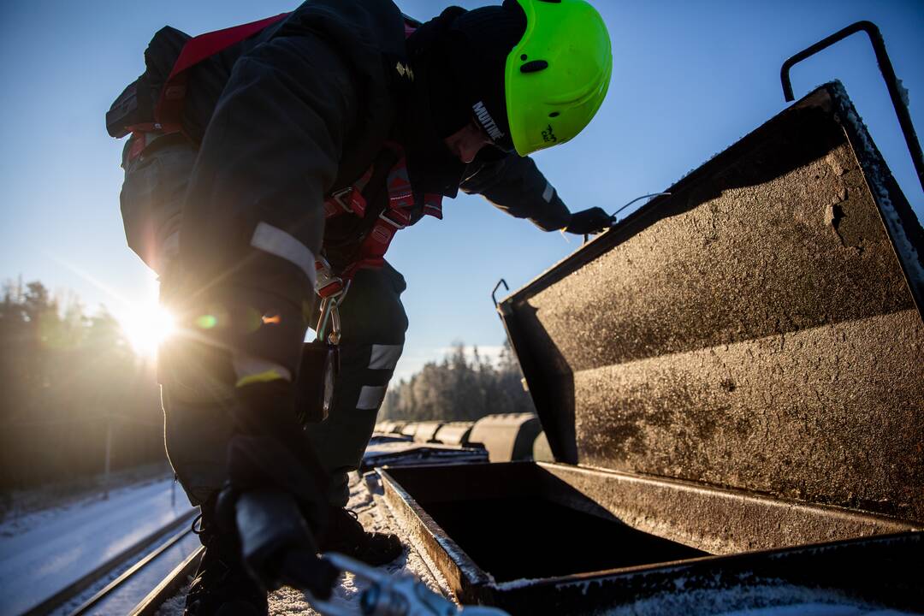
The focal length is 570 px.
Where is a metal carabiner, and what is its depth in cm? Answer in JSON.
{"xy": [331, 316], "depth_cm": 148.6}
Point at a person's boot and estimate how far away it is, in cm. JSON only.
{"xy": [358, 539], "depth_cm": 140.0}
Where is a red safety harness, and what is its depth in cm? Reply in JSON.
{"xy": [339, 198], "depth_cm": 127.8}
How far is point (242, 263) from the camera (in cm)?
78.7
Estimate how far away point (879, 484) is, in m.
1.197
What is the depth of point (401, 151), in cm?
128.2
